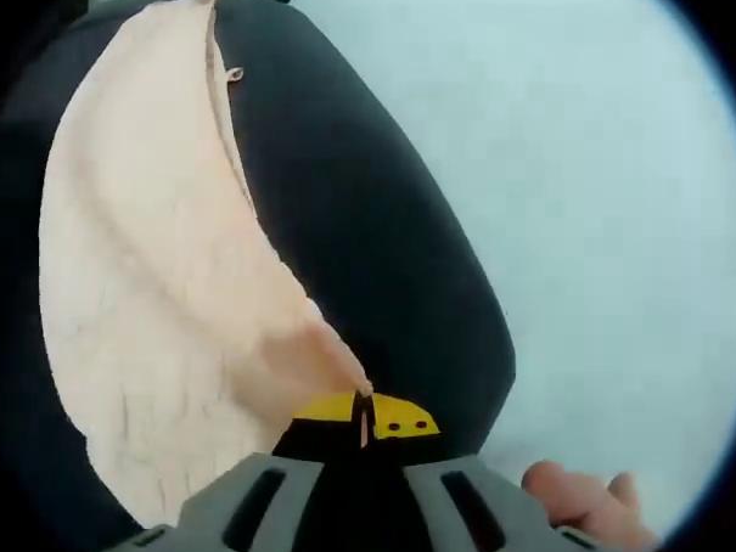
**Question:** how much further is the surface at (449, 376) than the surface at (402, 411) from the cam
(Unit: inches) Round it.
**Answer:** 6 inches

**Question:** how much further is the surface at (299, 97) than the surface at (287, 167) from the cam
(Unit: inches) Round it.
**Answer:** 2 inches

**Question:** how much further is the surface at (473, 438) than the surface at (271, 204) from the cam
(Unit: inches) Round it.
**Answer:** 2 inches

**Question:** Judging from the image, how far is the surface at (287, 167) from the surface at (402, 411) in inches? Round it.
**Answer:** 8 inches

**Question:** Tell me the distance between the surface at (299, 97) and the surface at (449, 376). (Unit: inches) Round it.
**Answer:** 14 inches

